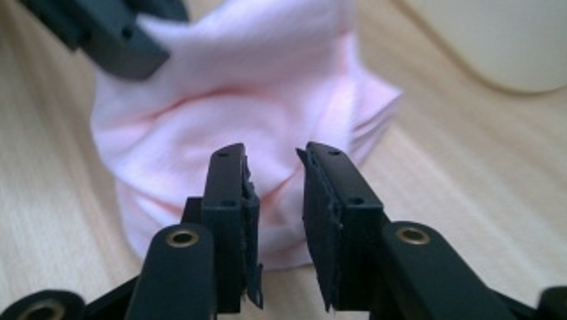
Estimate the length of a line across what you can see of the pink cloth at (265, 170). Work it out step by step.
True span ≈ 7.0 cm
Edges: (205, 17), (302, 263)
Span in pixels = sqrt((302 - 205)^2 + (263 - 17)^2) = 264 px
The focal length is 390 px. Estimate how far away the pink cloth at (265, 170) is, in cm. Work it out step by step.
Distance from the camera = focal length * true span / span in pixels = 390 * 7.0 / 264 = 10.3 cm
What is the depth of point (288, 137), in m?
0.109
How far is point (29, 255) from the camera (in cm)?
12.0
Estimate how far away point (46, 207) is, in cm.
12.8
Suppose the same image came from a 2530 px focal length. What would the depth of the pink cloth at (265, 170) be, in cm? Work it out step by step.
Distance from the camera = focal length * true span / span in pixels = 2530 * 7.0 / 264 = 67.1 cm
